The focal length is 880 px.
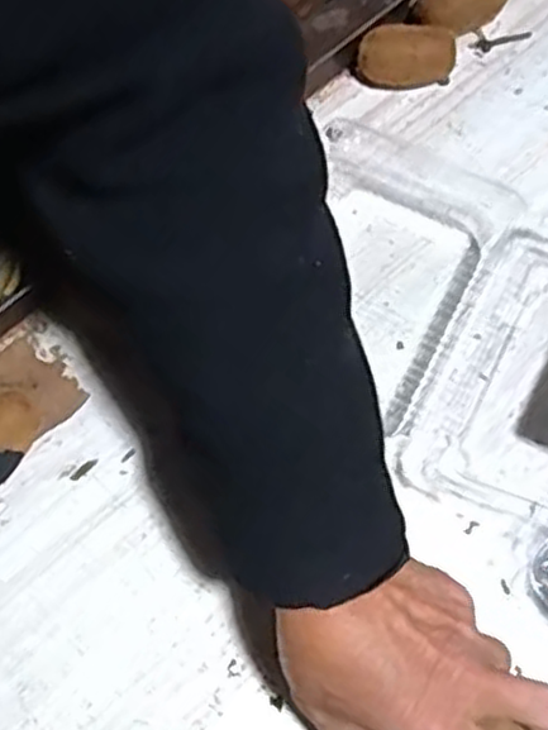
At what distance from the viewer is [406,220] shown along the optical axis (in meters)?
0.56

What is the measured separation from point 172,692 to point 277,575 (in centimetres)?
14.5

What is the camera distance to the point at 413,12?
583 millimetres

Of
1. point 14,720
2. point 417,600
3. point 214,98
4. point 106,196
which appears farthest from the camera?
point 14,720

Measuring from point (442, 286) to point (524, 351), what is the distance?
0.207 ft

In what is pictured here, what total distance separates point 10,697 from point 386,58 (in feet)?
1.47

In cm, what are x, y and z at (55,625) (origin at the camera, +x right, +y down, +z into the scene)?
(-12.4, 14.8, 49.9)

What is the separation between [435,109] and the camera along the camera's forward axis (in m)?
0.59

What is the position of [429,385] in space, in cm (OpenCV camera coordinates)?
(9.3, 1.2, 52.4)

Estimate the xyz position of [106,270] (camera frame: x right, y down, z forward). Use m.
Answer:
(-0.069, -0.039, 0.364)

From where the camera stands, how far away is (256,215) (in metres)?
0.33

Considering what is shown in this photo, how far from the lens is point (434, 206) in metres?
0.56

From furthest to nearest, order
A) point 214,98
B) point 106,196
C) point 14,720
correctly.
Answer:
point 14,720
point 106,196
point 214,98

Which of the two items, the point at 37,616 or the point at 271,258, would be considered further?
the point at 37,616

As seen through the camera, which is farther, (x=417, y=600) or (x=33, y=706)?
(x=33, y=706)

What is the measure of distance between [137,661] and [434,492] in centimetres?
19.3

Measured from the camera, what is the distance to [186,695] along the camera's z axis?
1.585ft

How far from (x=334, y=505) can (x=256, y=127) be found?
157 millimetres

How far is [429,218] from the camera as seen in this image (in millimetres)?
557

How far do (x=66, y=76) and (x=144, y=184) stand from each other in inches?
1.89

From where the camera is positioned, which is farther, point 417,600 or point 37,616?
point 37,616

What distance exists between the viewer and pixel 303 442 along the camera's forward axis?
360mm

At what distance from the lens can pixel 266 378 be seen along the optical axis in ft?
1.17
